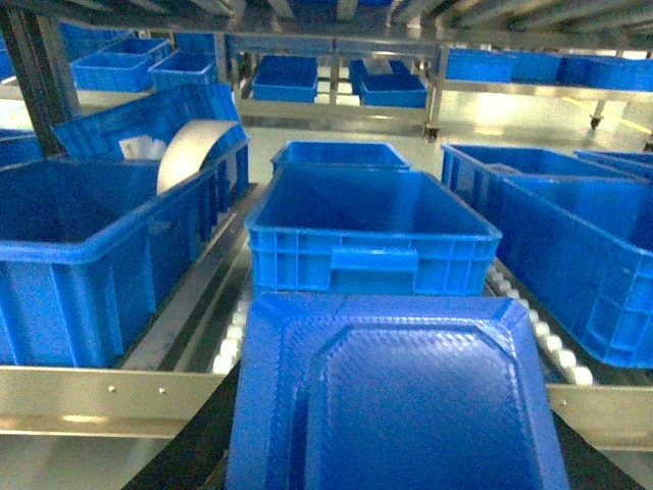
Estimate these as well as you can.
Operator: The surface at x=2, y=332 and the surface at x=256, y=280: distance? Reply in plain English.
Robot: My estimate is 0.28 m.
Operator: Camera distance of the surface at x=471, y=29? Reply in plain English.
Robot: The surface at x=471, y=29 sits about 1.10 m away.
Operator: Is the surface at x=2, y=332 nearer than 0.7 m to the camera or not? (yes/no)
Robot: yes
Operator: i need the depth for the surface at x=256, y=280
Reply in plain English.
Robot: The surface at x=256, y=280 sits about 0.52 m away.
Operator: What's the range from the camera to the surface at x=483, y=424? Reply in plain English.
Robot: I'd say 0.06 m.
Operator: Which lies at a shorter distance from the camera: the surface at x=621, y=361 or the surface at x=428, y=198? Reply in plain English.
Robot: the surface at x=621, y=361
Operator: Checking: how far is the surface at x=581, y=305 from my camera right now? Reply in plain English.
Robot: Its depth is about 0.58 m.
